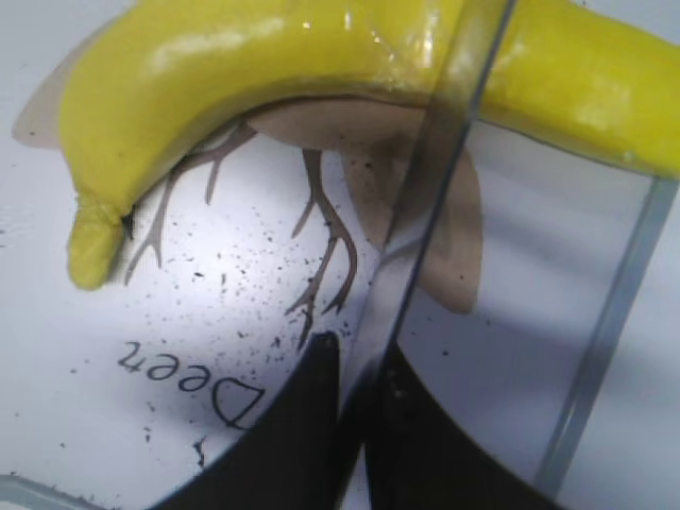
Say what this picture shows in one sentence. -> A close-up view shows a yellow banana lying on a white surface with a printed brown deer design, partly blocked by a shiny translucent strip reaching in from the bottom.
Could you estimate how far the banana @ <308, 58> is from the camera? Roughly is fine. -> 12cm.
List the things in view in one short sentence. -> A yellow banana, a white surface with a printed deer design, and a shiny strip with a dark base are in view.
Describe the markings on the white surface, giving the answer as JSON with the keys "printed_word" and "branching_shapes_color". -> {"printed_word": "Deer", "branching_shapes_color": "brown"}
